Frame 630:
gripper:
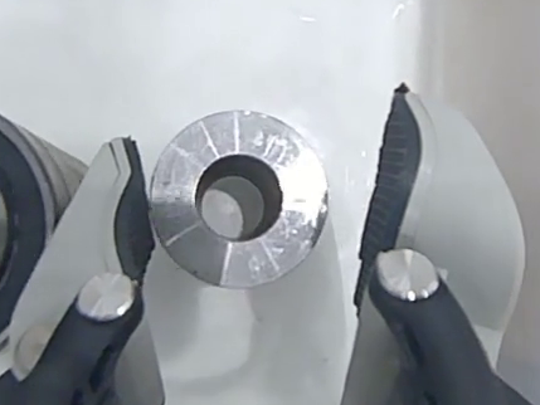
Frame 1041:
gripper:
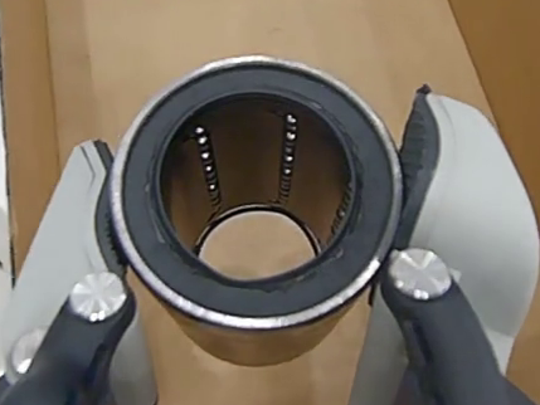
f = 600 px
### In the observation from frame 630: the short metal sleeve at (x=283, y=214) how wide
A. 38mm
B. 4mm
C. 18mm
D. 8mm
A

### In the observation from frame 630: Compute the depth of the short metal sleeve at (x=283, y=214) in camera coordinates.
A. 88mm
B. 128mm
B

